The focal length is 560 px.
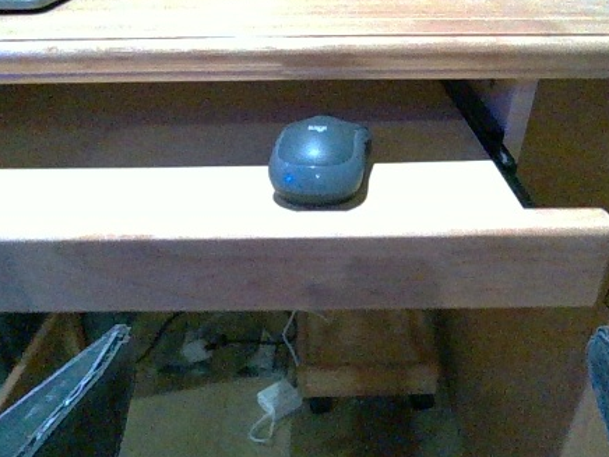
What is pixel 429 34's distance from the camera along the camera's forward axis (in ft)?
1.110

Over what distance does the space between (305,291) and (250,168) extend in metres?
0.096

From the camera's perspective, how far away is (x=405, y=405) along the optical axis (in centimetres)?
109.2

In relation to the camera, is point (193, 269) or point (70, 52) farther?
point (70, 52)

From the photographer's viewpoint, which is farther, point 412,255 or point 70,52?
point 70,52

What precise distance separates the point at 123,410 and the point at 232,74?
274 millimetres

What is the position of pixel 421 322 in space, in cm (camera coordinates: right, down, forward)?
(23.6, 19.0, 112.5)

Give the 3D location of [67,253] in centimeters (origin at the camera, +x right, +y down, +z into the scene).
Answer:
(-10.7, 1.1, 25.3)

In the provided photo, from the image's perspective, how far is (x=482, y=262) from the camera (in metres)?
0.259

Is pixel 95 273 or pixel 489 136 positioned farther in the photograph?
pixel 489 136

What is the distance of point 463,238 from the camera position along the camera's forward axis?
252mm

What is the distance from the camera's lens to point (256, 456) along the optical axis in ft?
3.291

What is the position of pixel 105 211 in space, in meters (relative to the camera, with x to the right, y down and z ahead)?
(-0.106, -0.009, 0.297)

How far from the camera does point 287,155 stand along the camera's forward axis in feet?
0.937

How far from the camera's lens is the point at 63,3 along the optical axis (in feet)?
1.458

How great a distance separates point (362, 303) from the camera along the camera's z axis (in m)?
0.271

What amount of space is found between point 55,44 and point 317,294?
0.225m

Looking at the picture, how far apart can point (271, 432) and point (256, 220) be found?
872mm

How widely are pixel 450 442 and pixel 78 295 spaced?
35.98 inches

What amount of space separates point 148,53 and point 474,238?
0.219m

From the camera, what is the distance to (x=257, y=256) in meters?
0.257

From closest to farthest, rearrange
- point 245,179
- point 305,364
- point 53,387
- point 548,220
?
point 53,387 → point 548,220 → point 245,179 → point 305,364

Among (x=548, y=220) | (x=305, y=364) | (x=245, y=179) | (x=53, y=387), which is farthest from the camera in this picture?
(x=305, y=364)
